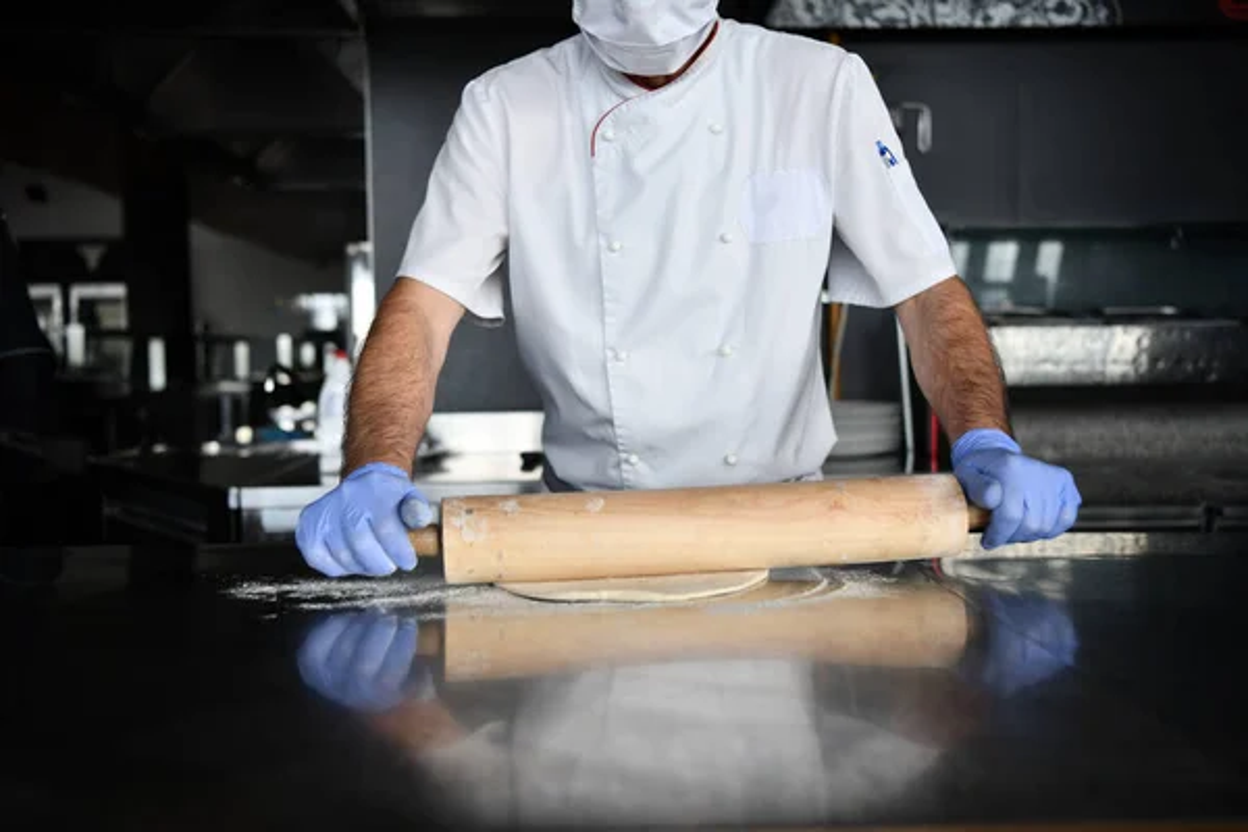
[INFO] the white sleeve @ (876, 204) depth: 178 centimeters
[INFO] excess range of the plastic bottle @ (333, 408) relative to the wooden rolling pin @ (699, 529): 166 centimeters
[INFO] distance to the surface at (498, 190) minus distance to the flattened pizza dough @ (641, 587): 37 centimeters
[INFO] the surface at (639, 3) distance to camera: 160 centimeters
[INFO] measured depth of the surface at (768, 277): 180 centimeters
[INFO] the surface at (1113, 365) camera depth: 314 centimeters
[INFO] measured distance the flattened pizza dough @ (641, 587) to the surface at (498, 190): 55 centimeters
